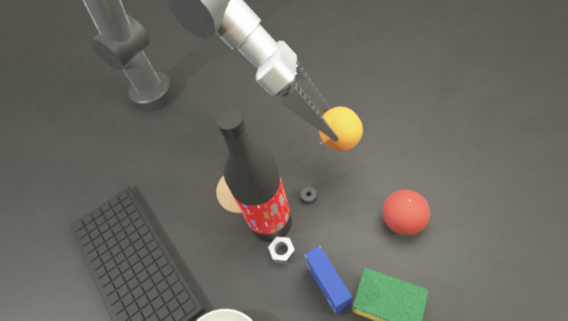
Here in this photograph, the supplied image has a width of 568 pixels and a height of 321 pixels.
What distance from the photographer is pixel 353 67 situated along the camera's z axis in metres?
0.853

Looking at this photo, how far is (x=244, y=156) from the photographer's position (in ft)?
1.518

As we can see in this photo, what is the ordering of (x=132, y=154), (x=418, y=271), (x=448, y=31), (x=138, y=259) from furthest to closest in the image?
(x=448, y=31)
(x=132, y=154)
(x=138, y=259)
(x=418, y=271)

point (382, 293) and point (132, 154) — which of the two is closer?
point (382, 293)

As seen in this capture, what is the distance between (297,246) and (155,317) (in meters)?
0.255

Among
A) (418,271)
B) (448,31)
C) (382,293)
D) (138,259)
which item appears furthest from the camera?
(448,31)

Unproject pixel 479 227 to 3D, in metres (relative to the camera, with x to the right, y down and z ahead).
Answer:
(0.328, 0.112, 0.621)

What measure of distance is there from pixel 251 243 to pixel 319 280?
15.4 cm

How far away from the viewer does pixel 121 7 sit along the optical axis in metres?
0.675

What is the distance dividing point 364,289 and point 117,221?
46.3 cm

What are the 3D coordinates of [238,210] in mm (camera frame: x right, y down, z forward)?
(-84, 94, 691)

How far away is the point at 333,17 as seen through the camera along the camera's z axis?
95.7cm

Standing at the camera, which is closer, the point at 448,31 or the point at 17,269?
the point at 17,269

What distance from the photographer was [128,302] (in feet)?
2.010

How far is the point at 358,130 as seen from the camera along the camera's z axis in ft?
1.891

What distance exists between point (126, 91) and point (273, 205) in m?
0.569

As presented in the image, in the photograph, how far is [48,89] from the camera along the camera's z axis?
951 millimetres

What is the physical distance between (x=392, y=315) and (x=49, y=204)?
2.257 feet

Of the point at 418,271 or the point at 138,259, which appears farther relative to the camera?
the point at 138,259

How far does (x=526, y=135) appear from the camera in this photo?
0.701m

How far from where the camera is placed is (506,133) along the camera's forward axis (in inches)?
27.93

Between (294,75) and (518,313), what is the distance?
1.567ft

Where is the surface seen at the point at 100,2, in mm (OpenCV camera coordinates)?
(-312, -269, 631)
